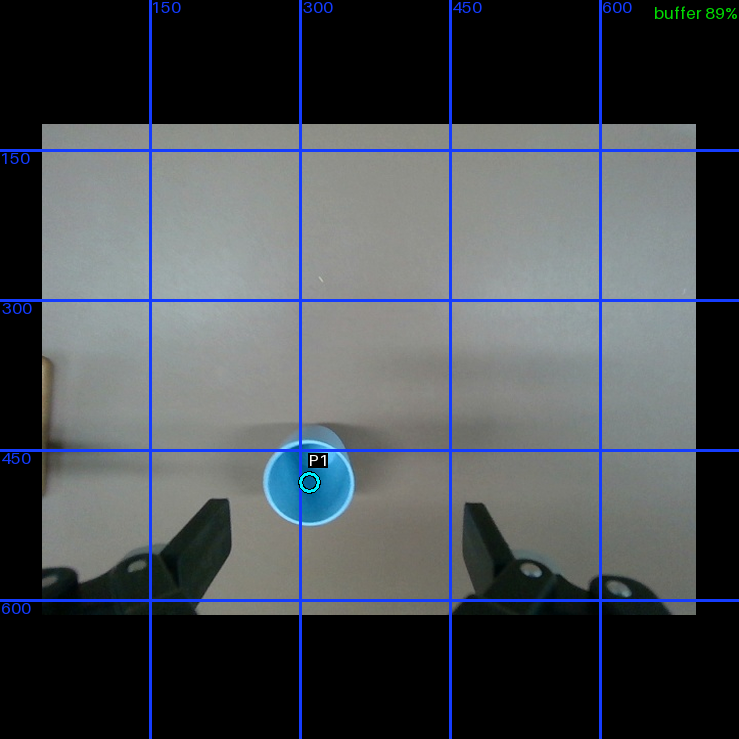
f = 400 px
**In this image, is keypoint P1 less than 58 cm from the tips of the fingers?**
Yes.

